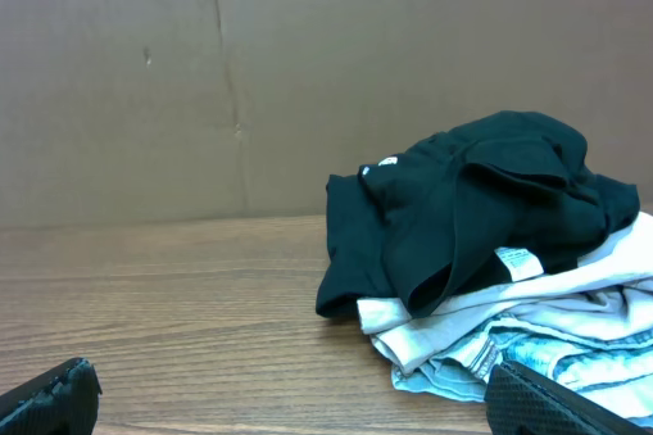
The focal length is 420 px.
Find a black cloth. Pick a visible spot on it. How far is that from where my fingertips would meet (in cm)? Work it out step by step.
Where the fingertips would meet: pixel (290, 382), depth ≈ 9.5 cm
Black cloth: pixel (490, 187), depth ≈ 29.7 cm
Forward = object depth − fingertip depth = 29.7 − 9.5 = 20.2 cm
Right of the fingertips ≈ 14.3 cm
Down from the fingertips ≈ -6.4 cm
Total distance = √(forward² + right² + down²) = √(20.2² + 14.3² + (-6.4)²) = 25.6 cm
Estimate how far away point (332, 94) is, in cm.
56.2
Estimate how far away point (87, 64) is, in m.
0.549
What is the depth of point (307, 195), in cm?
63.5
